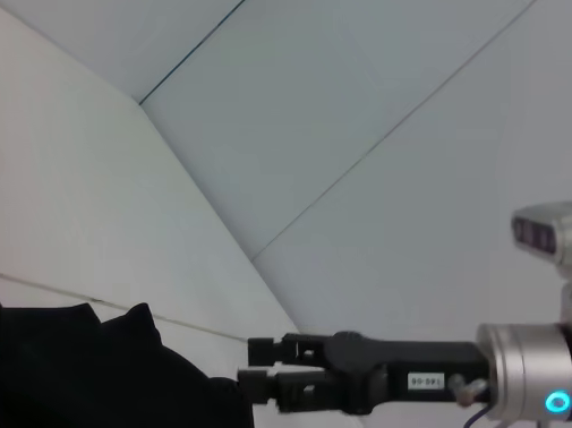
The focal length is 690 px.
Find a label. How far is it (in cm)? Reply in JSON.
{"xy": [418, 382], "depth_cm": 47.4}
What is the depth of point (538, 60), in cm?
94.5
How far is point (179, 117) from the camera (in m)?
1.22
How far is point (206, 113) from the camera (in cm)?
119.4
